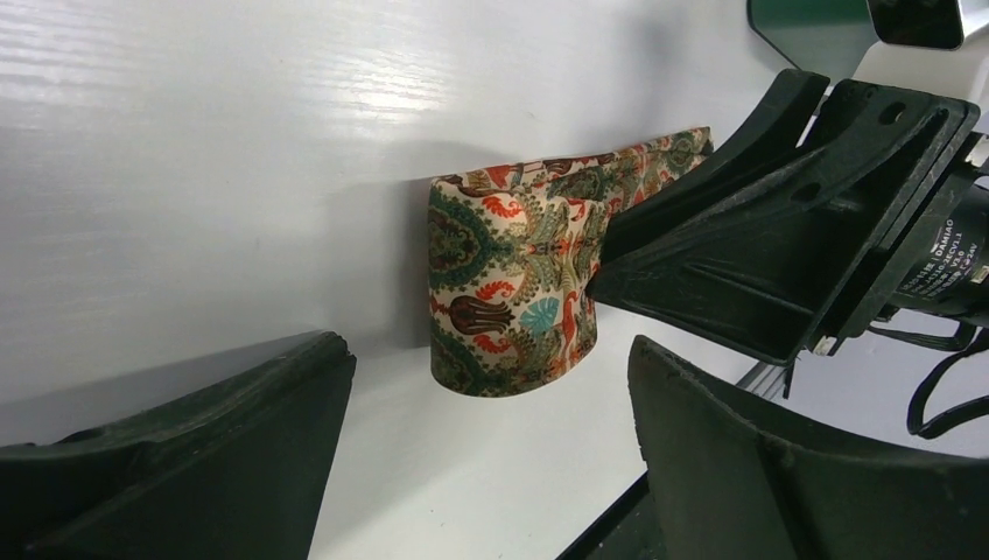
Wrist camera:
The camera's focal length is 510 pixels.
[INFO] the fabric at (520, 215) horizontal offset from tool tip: 1.0 cm right
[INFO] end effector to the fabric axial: 2.7 cm
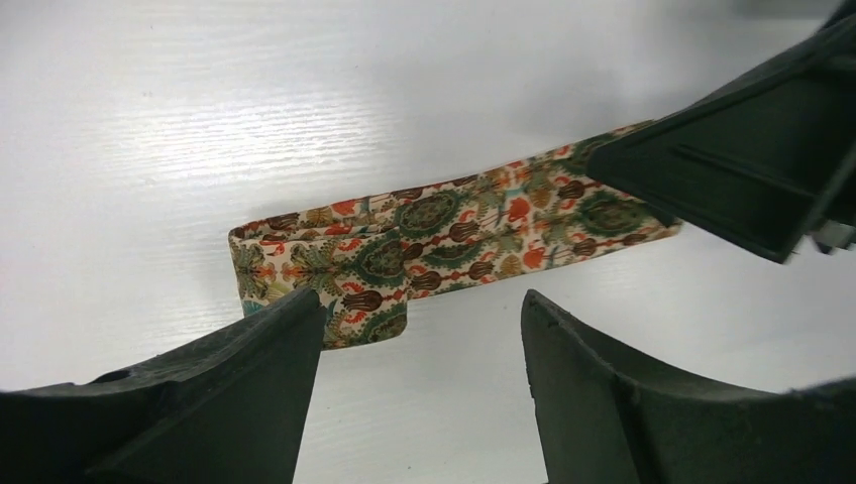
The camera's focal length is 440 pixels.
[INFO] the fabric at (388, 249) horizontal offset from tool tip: 1.8 cm left
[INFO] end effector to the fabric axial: 5.3 cm
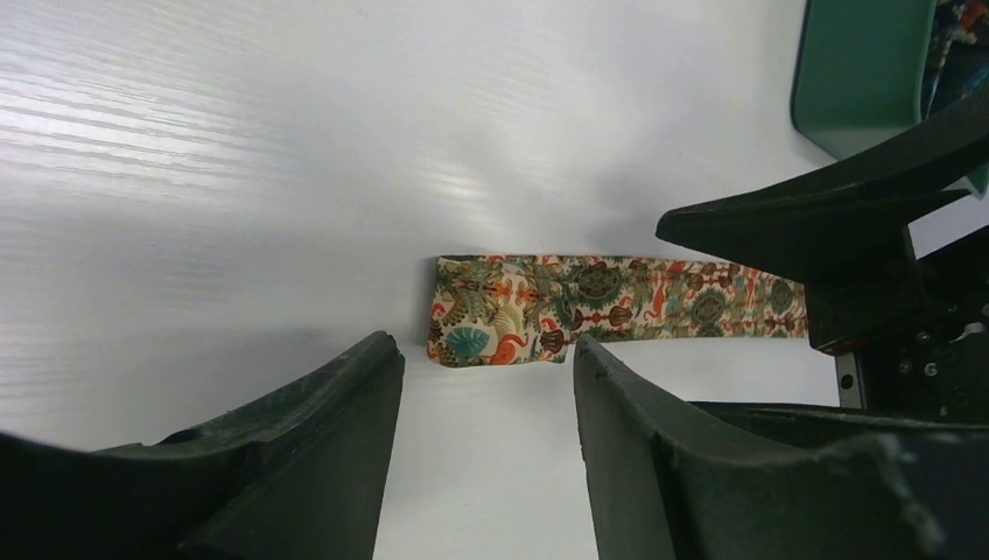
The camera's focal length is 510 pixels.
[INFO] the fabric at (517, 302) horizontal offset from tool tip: 1.1 cm right
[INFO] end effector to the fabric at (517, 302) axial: 4.3 cm
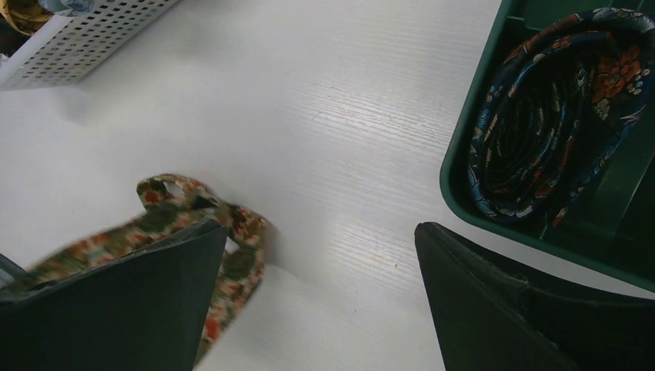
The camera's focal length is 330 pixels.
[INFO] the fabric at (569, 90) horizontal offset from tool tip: 14.5 cm right
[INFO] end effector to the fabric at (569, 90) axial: 8.4 cm
